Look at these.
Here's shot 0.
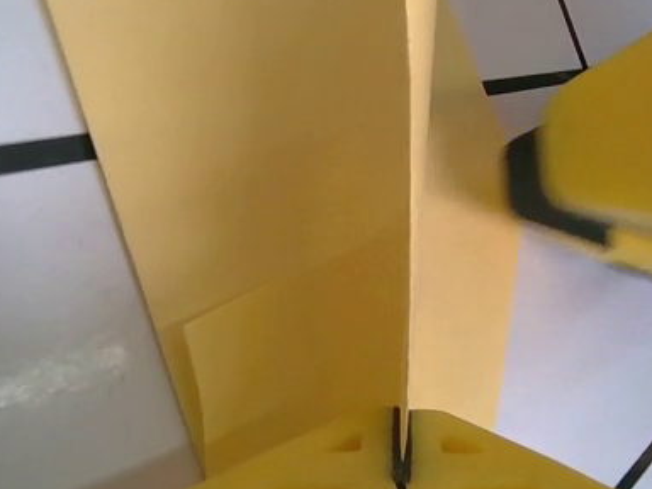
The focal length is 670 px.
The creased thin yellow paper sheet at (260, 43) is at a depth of 11.8 centimetres.
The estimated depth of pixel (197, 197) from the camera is 10.4 centimetres.
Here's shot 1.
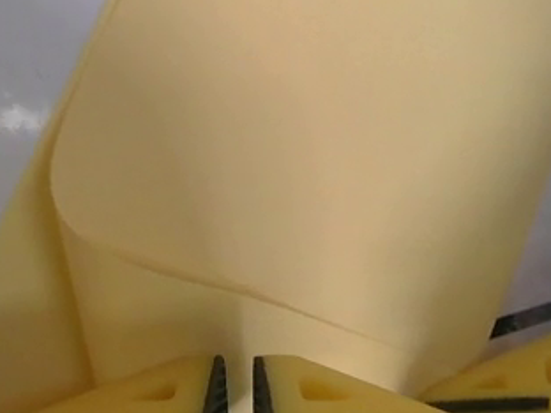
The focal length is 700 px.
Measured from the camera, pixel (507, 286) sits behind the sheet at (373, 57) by 3.4 centimetres.
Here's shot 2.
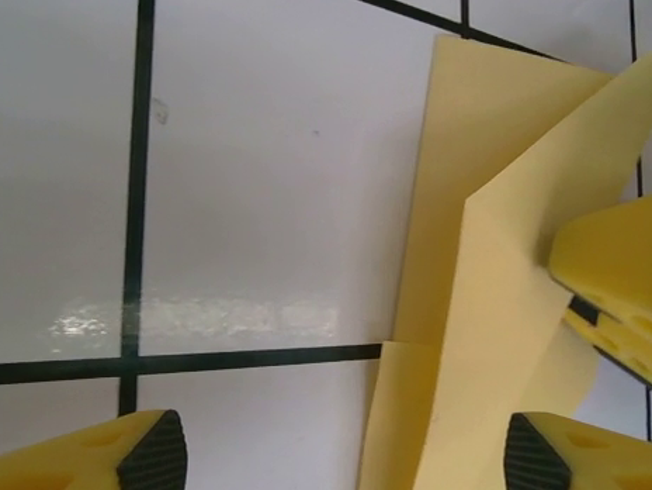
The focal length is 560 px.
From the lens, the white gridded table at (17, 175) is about 11.0 centimetres away.
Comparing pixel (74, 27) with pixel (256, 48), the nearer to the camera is pixel (74, 27).
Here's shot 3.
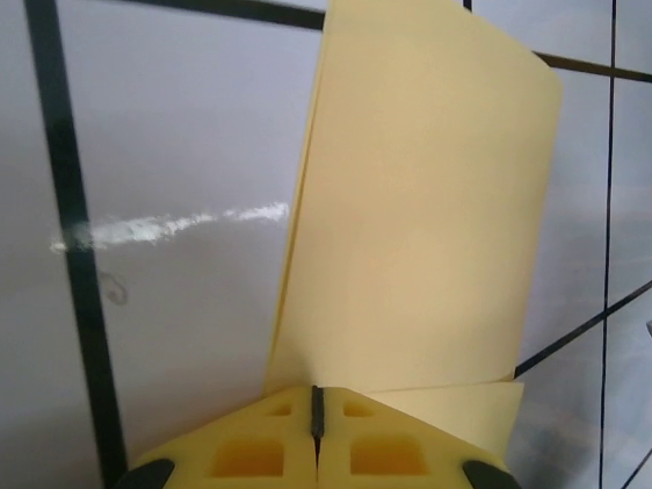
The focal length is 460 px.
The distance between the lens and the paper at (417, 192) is 11.3 centimetres.
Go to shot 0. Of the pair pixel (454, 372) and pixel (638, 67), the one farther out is pixel (454, 372).
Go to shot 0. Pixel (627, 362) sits 16.9 centimetres from the camera.
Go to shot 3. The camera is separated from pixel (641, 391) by 24.3 centimetres.
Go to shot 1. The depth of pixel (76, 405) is 7.7 centimetres.
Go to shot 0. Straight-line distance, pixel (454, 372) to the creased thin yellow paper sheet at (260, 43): 7.0 centimetres.
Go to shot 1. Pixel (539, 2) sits 12.8 centimetres from the camera.
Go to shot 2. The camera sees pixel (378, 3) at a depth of 15.9 centimetres.
